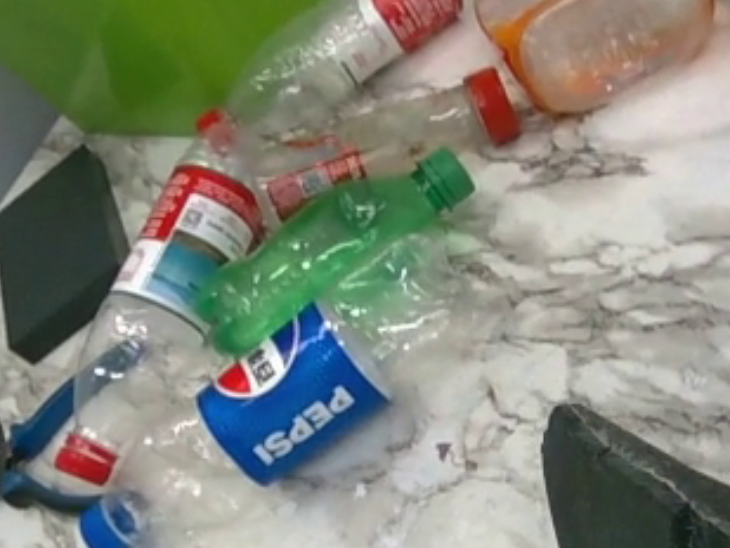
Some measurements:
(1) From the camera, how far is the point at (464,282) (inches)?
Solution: 19.2 in.
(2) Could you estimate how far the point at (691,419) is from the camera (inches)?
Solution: 15.3 in.
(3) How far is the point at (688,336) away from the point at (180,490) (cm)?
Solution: 26.8 cm.
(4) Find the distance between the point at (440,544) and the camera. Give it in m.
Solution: 0.410 m.
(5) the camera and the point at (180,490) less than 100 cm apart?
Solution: Yes.
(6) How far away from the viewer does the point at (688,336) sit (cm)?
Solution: 41.0 cm.
